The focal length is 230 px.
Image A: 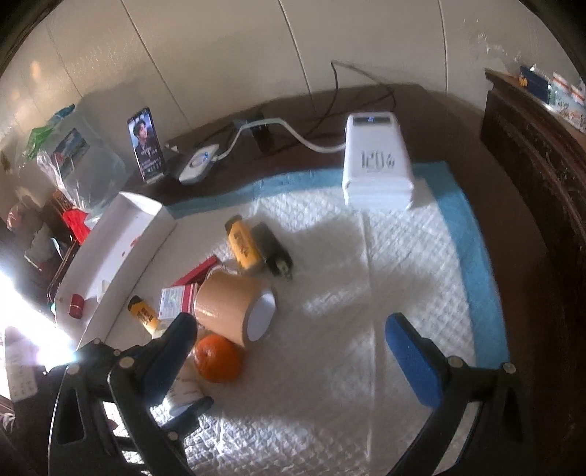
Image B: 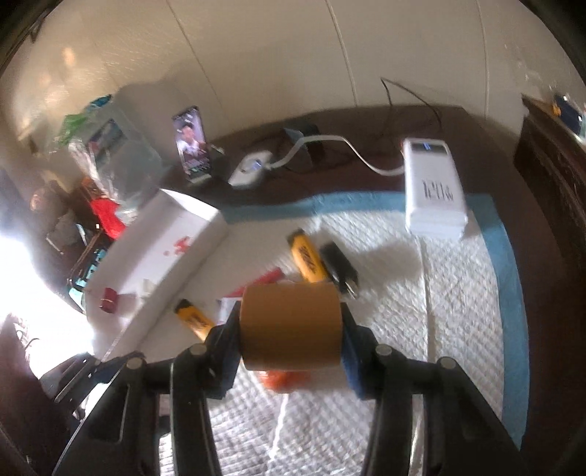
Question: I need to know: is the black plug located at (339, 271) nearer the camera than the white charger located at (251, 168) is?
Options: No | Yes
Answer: Yes

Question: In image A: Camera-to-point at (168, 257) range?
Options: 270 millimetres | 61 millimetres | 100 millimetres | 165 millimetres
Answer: 270 millimetres

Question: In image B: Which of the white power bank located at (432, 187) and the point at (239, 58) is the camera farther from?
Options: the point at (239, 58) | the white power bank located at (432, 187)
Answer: the point at (239, 58)

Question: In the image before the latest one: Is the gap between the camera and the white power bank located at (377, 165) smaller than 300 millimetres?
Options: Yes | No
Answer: Yes

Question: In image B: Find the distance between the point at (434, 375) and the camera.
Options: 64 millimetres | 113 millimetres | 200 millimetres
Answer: 64 millimetres

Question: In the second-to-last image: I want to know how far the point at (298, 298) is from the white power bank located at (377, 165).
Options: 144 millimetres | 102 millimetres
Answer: 144 millimetres

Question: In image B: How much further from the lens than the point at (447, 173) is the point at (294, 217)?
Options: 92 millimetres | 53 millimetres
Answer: 92 millimetres

